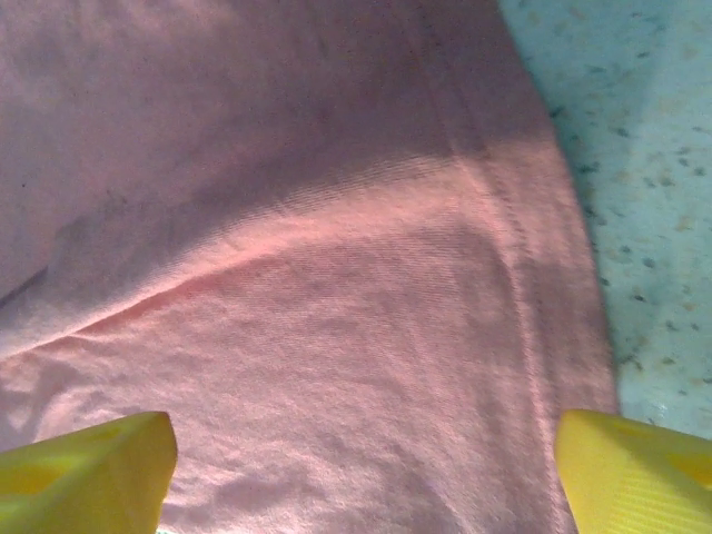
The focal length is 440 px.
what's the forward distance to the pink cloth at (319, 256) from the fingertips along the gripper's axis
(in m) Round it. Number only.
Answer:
0.05
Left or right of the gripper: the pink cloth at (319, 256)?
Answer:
left
